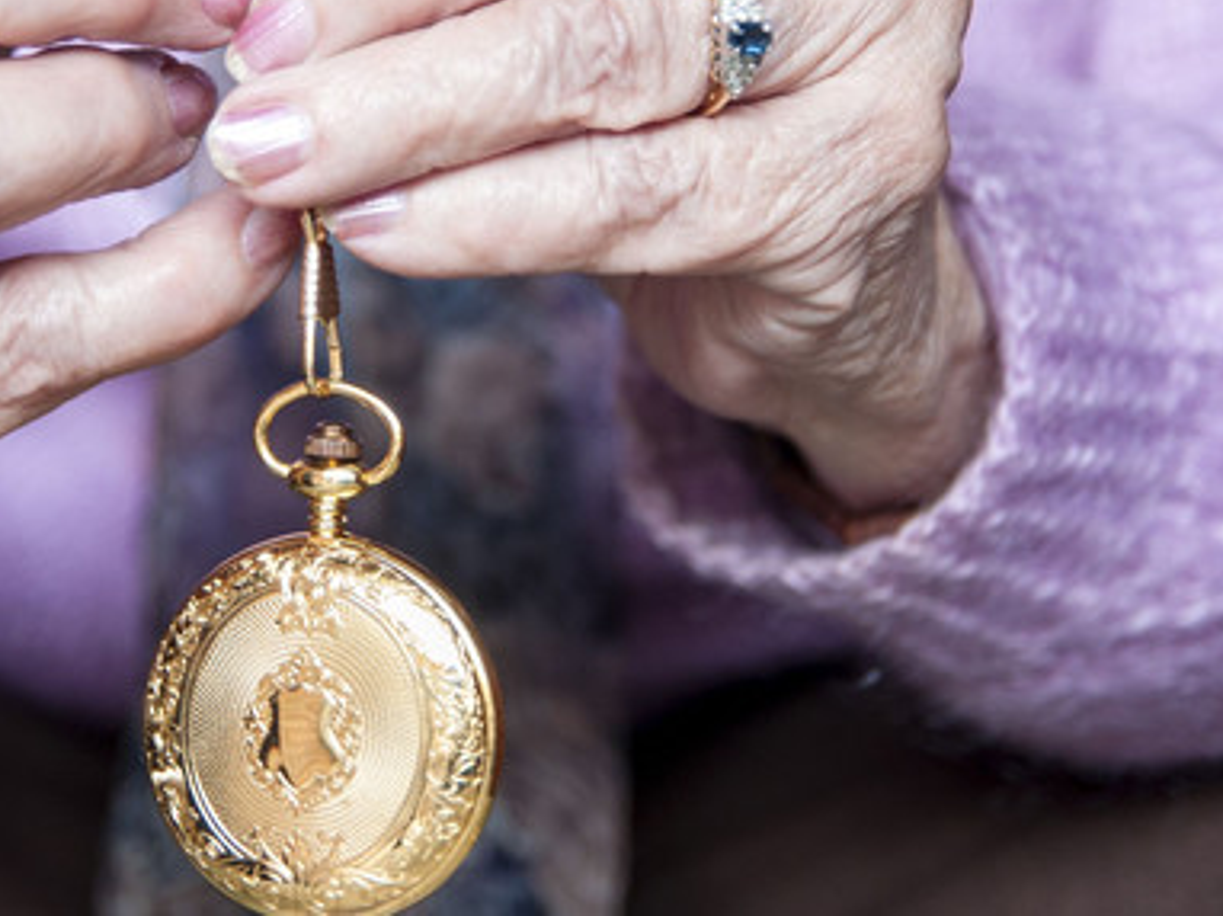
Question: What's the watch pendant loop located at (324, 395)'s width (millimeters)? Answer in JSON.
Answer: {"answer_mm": 20}

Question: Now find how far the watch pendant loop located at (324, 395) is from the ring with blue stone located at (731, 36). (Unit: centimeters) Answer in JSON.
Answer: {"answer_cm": 8.1}

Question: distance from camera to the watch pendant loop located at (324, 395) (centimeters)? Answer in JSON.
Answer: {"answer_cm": 38.0}

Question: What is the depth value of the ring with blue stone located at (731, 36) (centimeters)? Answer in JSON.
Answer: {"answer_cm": 33.7}

